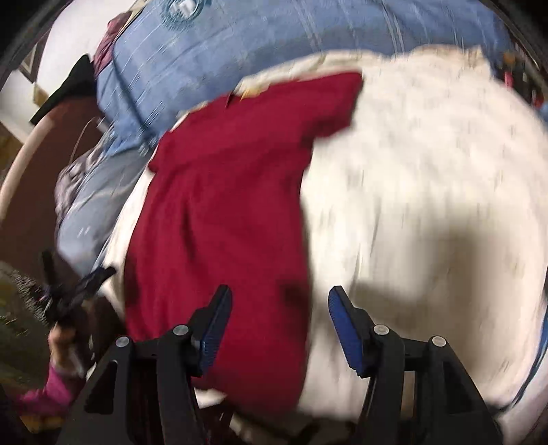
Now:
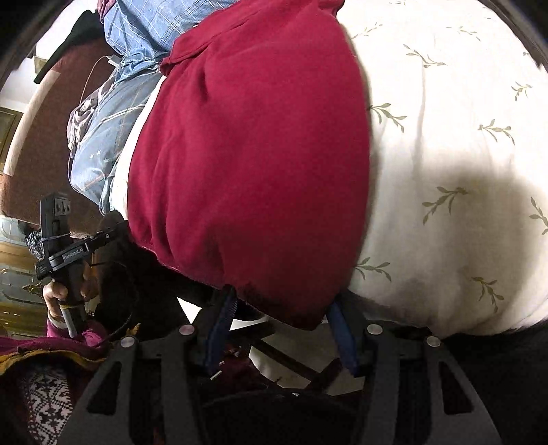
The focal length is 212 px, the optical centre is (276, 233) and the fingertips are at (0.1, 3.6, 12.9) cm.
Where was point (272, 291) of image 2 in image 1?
[247, 394]
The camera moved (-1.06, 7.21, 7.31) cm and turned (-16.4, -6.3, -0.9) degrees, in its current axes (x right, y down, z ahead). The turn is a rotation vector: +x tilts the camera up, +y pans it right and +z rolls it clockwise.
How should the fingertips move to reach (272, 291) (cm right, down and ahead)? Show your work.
Same point in image 1: (247, 394)
Lens distortion: too large to triangulate
Estimated depth ≈ 11.0 cm
Right of the camera = (x - centre x) * depth / focal length = (272 - 276) * 11.0 / 212 = -0.2 cm
Down from the camera = (y - centre y) * depth / focal length = (291 - 233) * 11.0 / 212 = 3.0 cm
Offset = (right, down, depth) - fingertips = (-0.2, 3.0, 11.0) - (0.1, 3.6, 12.9) = (-0.3, -0.6, -1.9) cm
Would the fingertips close on that exact spot? maybe
